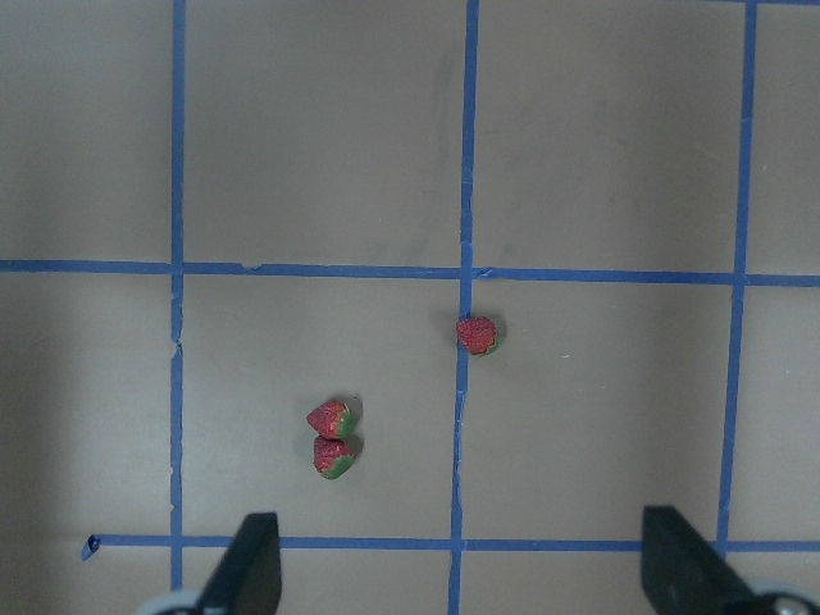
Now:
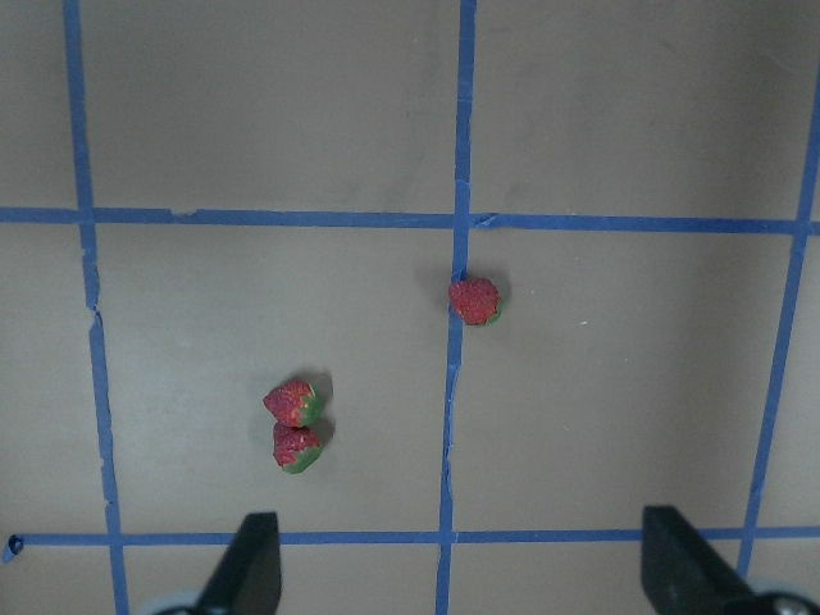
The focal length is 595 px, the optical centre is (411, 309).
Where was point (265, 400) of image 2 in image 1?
[308, 417]
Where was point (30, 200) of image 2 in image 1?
[135, 257]
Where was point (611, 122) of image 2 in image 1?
[580, 198]
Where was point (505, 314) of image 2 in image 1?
[502, 348]
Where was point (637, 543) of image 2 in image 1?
[627, 551]
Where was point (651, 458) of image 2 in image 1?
[630, 473]
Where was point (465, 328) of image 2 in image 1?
[470, 359]
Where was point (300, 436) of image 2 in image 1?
[336, 446]
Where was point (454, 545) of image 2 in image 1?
[463, 552]
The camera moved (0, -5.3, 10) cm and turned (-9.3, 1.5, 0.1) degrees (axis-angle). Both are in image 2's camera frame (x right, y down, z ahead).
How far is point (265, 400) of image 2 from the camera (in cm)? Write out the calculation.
In image 1: (308, 417)
Lens distortion: small
Corrected for the turn = (308, 417) rotated by (9.3, -1.5, -0.1) degrees = (294, 320)
Disparity in y = 320 - 400 = -80 px
Pixels from centre = 320 - 309 = 11 px
Depth = (focal length * move down - pixels from centre * move ahead) / disparity = (595 * (-5.3) - 11 * 10) / (-80) = (-3153.5 - 110) / (-80) = -3263.5 / (-80) = 40.8 cm
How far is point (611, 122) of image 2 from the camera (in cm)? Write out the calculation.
In image 1: (580, 198)
Lens distortion: small
Corrected for the turn = (580, 198) rotated by (9.3, -1.5, -0.1) degrees = (570, 95)
Disparity in x = 570 - 611 = -41 px
Pixels from centre = 570 - 411 = 159 px
Depth = (focal length * move right - pixels from centre * move ahead) / disparity = (595 * 0 - 159 * 10) / (-41) = (0 - 1590) / (-41) = -1590 / (-41) = 38.8 cm
